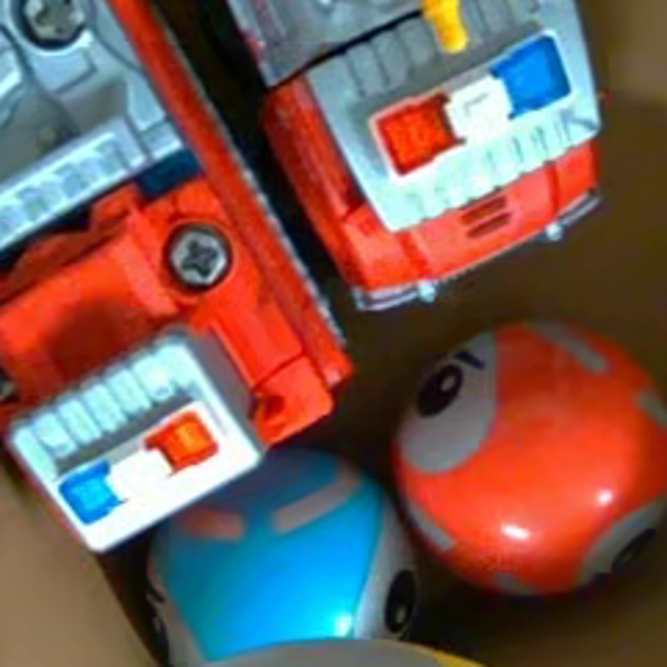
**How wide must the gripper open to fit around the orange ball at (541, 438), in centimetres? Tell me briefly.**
In reality, the orange ball at (541, 438) is 5.5 centimeters wide.

